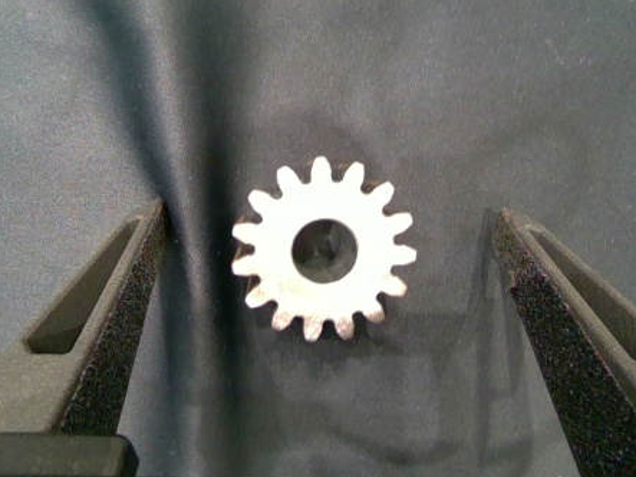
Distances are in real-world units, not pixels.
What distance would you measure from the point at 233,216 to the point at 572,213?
0.10 metres

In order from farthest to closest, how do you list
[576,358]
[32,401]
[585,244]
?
[585,244]
[576,358]
[32,401]

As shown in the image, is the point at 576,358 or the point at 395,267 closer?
the point at 576,358

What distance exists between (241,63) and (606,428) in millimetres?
112

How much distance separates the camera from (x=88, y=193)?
0.12m

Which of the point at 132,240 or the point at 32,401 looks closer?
the point at 32,401

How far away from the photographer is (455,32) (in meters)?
0.13

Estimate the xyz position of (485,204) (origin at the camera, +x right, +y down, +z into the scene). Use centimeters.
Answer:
(4.7, -1.0, 13.4)

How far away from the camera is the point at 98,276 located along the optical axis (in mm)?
92

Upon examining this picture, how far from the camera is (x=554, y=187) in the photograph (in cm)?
13.6

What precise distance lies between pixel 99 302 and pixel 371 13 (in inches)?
3.86

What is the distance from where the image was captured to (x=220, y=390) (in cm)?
13.4

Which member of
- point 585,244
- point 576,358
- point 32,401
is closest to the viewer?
point 32,401

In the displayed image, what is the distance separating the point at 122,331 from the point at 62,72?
0.07 metres

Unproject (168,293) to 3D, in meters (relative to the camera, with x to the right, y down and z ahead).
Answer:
(-0.042, 0.015, 0.128)

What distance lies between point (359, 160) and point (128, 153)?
6.2 cm

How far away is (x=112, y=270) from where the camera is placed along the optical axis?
0.09 metres

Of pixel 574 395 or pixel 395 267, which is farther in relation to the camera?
pixel 395 267

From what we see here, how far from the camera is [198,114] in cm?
12.2

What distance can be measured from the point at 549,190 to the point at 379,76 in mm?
58

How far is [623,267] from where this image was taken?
0.467 feet

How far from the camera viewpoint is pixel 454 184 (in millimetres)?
133

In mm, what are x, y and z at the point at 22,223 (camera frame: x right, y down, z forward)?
(-80, -4, 121)
